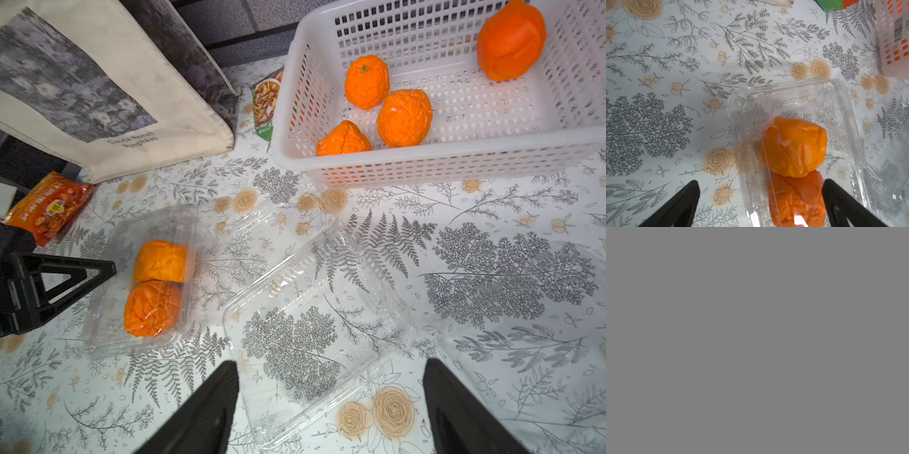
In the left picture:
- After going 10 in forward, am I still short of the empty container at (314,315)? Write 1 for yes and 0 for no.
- 0
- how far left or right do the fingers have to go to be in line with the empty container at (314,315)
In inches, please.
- 0.6 in left.
